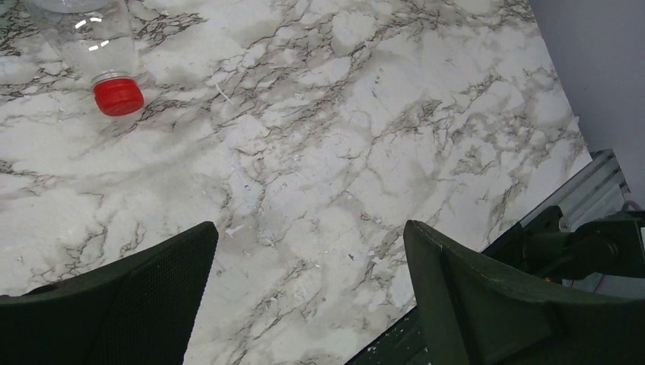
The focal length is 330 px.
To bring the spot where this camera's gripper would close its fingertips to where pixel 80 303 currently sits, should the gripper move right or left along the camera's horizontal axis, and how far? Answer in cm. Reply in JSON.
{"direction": "left", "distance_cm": 4.1}

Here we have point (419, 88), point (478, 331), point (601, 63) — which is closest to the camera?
point (478, 331)

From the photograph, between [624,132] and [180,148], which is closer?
[180,148]

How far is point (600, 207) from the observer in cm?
57.7

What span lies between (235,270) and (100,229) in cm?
11.5

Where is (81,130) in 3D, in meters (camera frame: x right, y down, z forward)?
(-0.201, -0.046, 0.269)

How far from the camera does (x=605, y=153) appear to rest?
60.7cm

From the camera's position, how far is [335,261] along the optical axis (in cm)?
35.1

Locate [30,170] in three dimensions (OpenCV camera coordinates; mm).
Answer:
(-227, -12, 252)

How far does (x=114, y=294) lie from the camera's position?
7.5 centimetres

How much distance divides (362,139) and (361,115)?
0.094 ft

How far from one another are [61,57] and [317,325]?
0.33 metres

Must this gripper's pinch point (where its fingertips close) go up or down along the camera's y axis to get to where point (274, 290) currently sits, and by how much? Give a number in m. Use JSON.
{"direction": "down", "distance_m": 0.083}

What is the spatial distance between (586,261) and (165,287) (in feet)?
1.51

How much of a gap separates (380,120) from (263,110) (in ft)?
0.47

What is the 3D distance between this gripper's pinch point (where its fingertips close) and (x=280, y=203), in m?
0.19

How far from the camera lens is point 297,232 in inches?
13.27

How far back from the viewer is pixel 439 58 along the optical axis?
0.46 m

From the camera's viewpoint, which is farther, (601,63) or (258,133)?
(601,63)

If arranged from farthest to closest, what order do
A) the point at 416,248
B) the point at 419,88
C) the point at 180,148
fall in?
1. the point at 419,88
2. the point at 180,148
3. the point at 416,248

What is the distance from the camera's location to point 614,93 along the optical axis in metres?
0.57

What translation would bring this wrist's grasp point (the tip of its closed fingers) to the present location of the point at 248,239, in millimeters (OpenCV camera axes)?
(-67, 32, 166)

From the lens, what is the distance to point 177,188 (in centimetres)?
29.5

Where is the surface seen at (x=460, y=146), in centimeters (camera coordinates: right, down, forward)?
(18.6, -5.6, 45.3)

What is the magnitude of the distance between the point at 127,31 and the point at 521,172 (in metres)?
0.53

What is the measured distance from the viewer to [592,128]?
0.61m

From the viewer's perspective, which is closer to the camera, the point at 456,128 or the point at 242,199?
the point at 242,199
